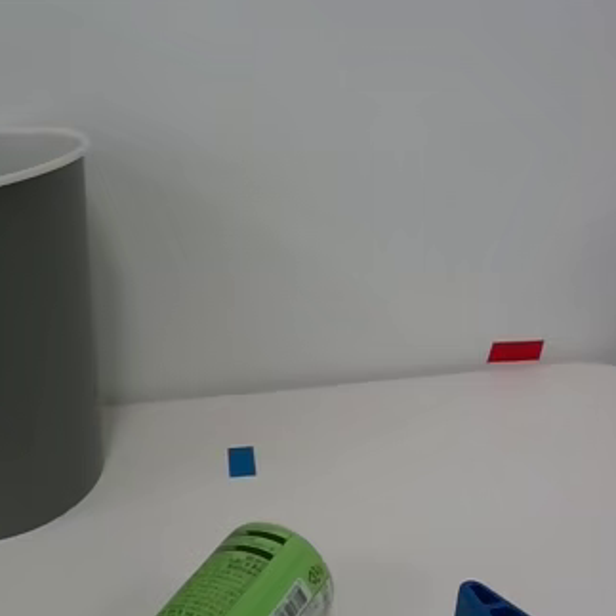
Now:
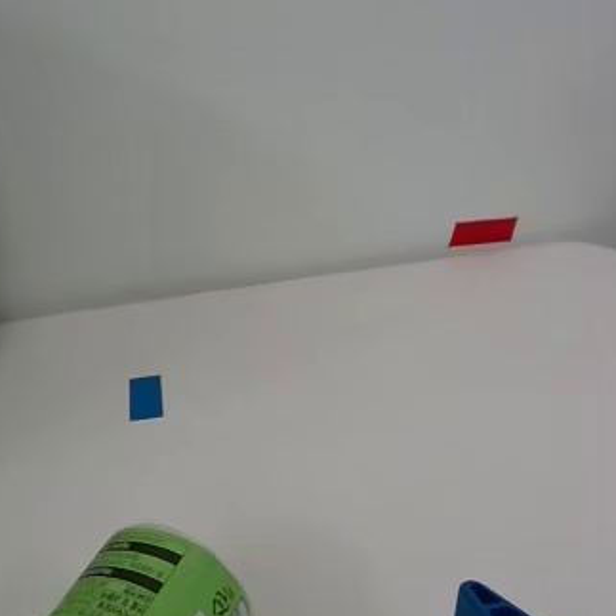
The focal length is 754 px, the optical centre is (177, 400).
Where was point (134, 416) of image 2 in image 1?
[232, 474]
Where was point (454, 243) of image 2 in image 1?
[491, 359]
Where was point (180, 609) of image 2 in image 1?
[286, 573]
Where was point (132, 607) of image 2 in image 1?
[252, 567]
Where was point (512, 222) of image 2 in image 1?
[539, 344]
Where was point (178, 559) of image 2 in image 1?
[284, 541]
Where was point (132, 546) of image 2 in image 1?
[249, 533]
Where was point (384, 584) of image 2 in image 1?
[434, 593]
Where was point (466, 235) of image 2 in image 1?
[501, 353]
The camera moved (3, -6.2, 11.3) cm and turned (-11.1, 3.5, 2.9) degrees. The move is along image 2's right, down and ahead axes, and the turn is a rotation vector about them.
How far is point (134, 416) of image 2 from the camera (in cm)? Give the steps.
Same point in image 1: (232, 474)
Lens distortion: small
Corrected for the turn = (232, 474) rotated by (11.1, -3.5, -2.9) degrees = (186, 326)
Shift in y = 326 - 416 = -90 px
Pixels from centre = 326 - 400 = -74 px
Depth = (focal length × move down - pixels from centre × move ahead) / shift = (754 × (-6.2) - (-74) × 11.3) / (-90) = (-4674.8 - (-836.2)) / (-90) = -3838.6 / (-90) = 42.7 cm
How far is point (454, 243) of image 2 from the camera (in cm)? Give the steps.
Same point in image 1: (491, 359)
Lens distortion: small
Corrected for the turn = (491, 359) rotated by (11.1, -3.5, -2.9) degrees = (441, 197)
Shift in y = 197 - 243 = -46 px
Pixels from centre = 197 - 400 = -203 px
Depth = (focal length × move down - pixels from centre × move ahead) / shift = (754 × (-6.2) - (-203) × 11.3) / (-46) = (-4674.8 - (-2293.9)) / (-46) = -2380.9 / (-46) = 51.8 cm
